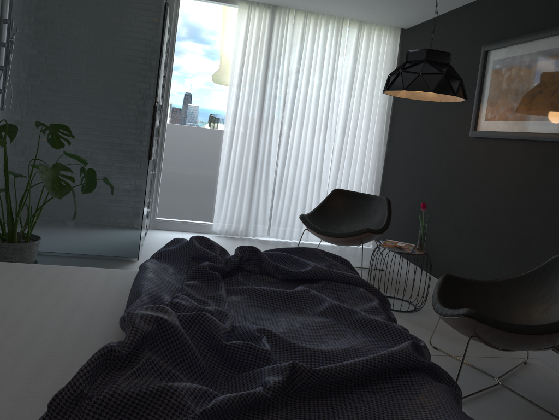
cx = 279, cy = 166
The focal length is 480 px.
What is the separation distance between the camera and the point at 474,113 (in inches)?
151

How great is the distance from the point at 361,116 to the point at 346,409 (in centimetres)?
441

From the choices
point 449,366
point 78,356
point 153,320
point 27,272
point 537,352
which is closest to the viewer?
point 153,320

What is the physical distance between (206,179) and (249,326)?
12.4 ft

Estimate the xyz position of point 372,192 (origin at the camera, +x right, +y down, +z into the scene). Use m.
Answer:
(1.05, 0.29, 5.45)

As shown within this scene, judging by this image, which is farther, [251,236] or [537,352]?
[251,236]

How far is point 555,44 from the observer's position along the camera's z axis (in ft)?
10.1

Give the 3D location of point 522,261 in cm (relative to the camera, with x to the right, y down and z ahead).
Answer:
(160, 62, 318)

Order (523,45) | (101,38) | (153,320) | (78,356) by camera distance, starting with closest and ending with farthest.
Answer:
(153,320) → (78,356) → (523,45) → (101,38)

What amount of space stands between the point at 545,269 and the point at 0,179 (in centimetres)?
380

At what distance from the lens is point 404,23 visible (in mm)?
5088

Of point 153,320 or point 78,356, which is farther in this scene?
point 78,356

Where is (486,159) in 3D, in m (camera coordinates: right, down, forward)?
(1.58, -0.05, 3.67)

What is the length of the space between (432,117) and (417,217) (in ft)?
3.16

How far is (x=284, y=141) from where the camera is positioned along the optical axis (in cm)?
526

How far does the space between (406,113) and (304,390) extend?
418cm

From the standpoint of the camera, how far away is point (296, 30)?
5147 mm

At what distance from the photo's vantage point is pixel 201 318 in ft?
4.63

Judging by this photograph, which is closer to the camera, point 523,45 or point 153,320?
point 153,320

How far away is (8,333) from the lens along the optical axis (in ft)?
4.99

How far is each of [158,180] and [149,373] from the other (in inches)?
161

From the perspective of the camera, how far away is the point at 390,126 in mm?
5429

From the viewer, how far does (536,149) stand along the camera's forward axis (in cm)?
317
